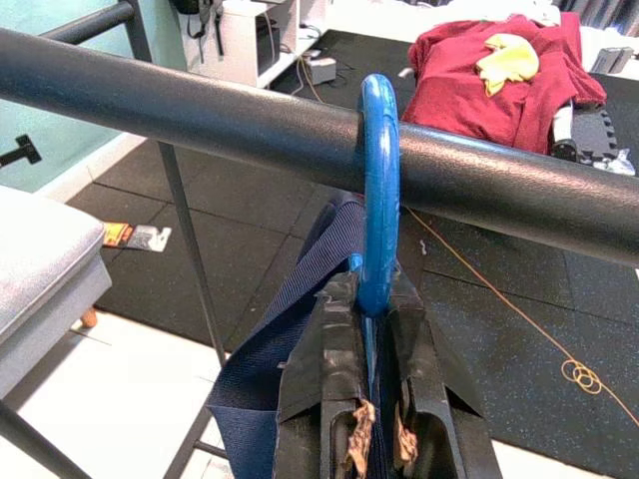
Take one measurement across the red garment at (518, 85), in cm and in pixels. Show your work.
Physical size: about 55.2 cm
Endpoints: (416, 92), (594, 80)
Size in pixels = sqrt((594 - 416)^2 + (92 - 80)^2) = 178 px
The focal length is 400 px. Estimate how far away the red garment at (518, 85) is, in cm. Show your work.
Depth = focal length * physical size / size in pixels = 400 * 55.2 / 178 = 124.0 cm
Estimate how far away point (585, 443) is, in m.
0.911
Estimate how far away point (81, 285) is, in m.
0.874
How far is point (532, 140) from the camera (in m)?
1.073
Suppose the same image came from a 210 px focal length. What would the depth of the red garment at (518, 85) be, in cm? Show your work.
Depth = focal length * physical size / size in pixels = 210 * 55.2 / 178 = 65.1 cm
